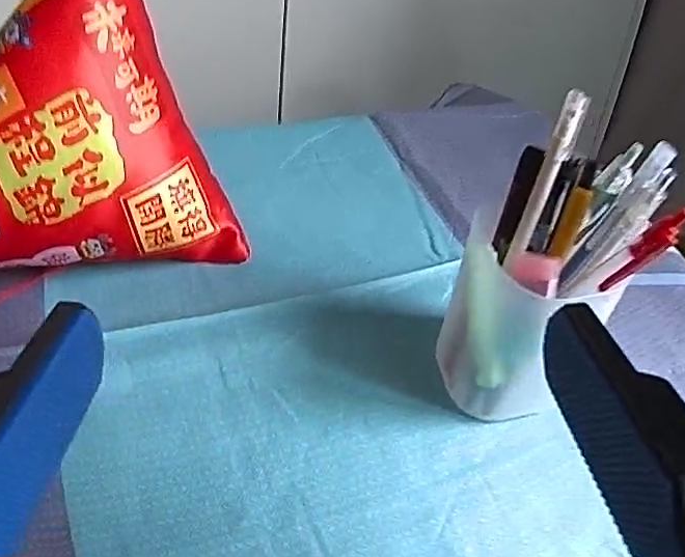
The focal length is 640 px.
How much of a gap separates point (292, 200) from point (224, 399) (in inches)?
6.25

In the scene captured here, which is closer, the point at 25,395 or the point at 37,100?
the point at 25,395

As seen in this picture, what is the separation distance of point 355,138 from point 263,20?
233mm

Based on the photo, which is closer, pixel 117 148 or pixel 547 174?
pixel 547 174

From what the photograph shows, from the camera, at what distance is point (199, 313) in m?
0.338

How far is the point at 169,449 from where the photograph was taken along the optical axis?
280 mm

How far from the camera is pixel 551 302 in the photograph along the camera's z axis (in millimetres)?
244

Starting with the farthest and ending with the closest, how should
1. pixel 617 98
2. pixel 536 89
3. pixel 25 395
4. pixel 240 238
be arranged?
pixel 617 98, pixel 536 89, pixel 240 238, pixel 25 395

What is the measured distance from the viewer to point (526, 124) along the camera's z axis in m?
0.513

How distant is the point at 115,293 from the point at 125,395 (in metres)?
0.069

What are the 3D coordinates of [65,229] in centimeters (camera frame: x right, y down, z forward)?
(-13.6, -2.0, 29.3)

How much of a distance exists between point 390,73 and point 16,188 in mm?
542

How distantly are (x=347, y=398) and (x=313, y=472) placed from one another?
45 millimetres

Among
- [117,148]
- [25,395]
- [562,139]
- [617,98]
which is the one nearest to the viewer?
[25,395]

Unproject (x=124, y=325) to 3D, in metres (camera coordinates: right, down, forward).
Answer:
(-0.114, 0.028, 0.324)

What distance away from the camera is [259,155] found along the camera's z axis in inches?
17.58

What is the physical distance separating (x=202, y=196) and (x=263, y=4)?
0.355m

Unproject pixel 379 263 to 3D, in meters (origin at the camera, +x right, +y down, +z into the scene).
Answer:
(0.022, -0.009, 0.381)

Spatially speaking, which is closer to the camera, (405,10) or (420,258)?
(420,258)

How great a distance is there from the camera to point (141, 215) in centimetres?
31.2

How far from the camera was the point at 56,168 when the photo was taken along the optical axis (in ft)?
0.895

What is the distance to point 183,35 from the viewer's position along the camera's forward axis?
0.597 meters

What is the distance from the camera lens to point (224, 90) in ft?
2.166
